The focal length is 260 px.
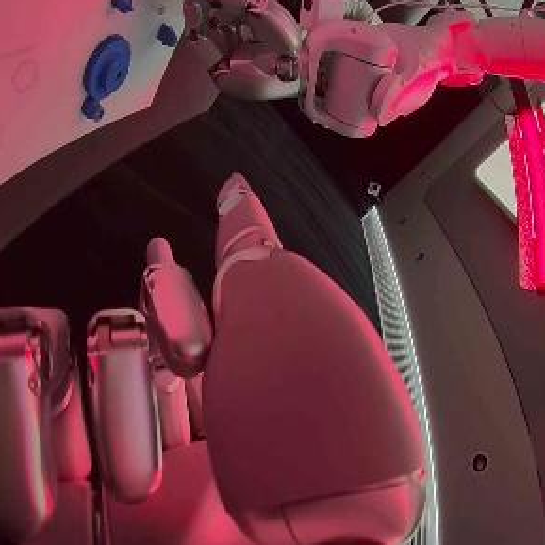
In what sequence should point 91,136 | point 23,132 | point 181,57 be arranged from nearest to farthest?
point 23,132, point 91,136, point 181,57

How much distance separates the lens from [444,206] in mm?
2011

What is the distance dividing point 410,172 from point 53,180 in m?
3.082

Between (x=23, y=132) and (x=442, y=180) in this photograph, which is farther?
(x=442, y=180)

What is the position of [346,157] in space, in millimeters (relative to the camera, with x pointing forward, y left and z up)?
(2511, -776, 947)

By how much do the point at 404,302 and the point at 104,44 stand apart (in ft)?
6.837

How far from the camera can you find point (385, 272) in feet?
7.136

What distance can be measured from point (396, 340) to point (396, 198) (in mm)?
1383

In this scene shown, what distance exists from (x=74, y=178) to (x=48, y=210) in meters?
0.057

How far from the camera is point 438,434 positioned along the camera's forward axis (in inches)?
45.78

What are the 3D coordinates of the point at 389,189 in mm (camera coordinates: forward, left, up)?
(2656, -1309, 736)

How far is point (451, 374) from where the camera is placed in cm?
129.8

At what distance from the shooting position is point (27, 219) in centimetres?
21.8

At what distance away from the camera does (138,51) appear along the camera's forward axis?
0.239 meters

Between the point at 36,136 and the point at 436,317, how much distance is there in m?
1.995

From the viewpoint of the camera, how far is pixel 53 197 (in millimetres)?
257

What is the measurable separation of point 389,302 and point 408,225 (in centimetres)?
69.9

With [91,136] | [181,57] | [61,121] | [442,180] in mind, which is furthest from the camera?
[442,180]

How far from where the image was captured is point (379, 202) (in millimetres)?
2720

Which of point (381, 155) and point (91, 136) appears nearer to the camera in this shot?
point (91, 136)

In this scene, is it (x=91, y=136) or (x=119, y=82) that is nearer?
(x=119, y=82)

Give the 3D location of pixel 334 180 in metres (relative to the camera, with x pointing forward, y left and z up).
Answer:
(2.598, -0.664, 0.773)

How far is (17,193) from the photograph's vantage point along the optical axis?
0.181 m
